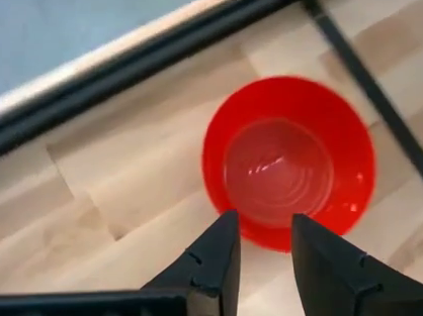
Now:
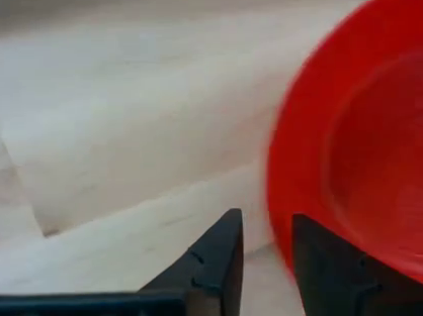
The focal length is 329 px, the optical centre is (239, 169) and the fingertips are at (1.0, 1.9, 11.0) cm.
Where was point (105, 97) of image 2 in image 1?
[135, 164]
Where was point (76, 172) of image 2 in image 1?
[126, 203]
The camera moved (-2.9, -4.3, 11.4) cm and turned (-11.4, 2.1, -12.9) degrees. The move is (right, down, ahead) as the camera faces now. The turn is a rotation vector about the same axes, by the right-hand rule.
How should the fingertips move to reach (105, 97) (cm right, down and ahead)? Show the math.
In image 1: (135, 164)
Lens distortion: small
Without the rotation = (135, 164) rotated by (11.4, -2.1, 12.9) degrees = (130, 72)
Parallax in x = 130 - 105 = 25 px
Pixels from centre = 130 - 239 = -109 px
Depth = (focal length · move right - pixels from centre · move ahead) / parallax = (329 · (-2.9) - (-109) · 11.4) / 25 = (-954.1 - (-1242.6)) / 25 = 288.5 / 25 = 11.5 cm
Right of the camera = (x - centre x) · depth / focal length = (105 - 239) · 11.5 / 329 = -4.7 cm
Down from the camera = (y - centre y) · depth / focal length = (97 - 169) · 11.5 / 329 = -2.5 cm
From the fingertips = (right, down, depth) - fingertips = (-4.7, -2.5, 11.5) - (1.0, 1.9, 11.0) = (-5.7, -4.4, 0.5) cm
Would the fingertips close on that exact spot? no
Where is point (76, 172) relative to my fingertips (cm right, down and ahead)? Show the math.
In image 1: (126, 203)
Lens distortion: small
Without the rotation = (126, 203) rotated by (11.4, -2.1, 12.9) degrees = (114, 110)
Parallax in y = 110 - 172 = -62 px
Pixels from centre = 110 - 169 = -59 px
Depth = (focal length · move down - pixels from centre · move ahead) / parallax = (329 · (-4.3) - (-59) · 11.4) / (-62) = (-1414.7 - (-672.6)) / (-62) = -742.1 / (-62) = 12.0 cm
Right of the camera = (x - centre x) · depth / focal length = (76 - 239) · 12.0 / 329 = -5.9 cm
Down from the camera = (y - centre y) · depth / focal length = (172 - 169) · 12.0 / 329 = 0.1 cm
From the fingertips = (right, down, depth) - fingertips = (-5.9, 0.1, 12.0) - (1.0, 1.9, 11.0) = (-6.9, -1.8, 1.0) cm
Would the fingertips close on that exact spot? no
